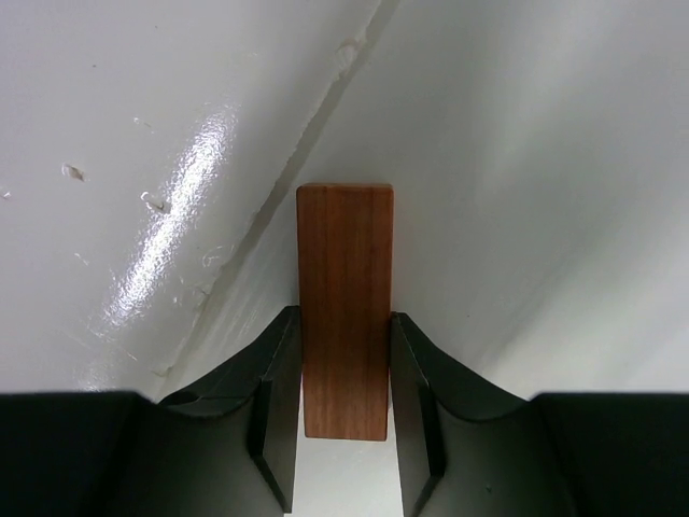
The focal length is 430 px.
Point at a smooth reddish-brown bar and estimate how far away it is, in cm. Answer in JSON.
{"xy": [342, 220], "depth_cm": 12.9}
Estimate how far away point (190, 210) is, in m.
0.14
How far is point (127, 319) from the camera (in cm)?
15.2
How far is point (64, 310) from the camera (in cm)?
15.2
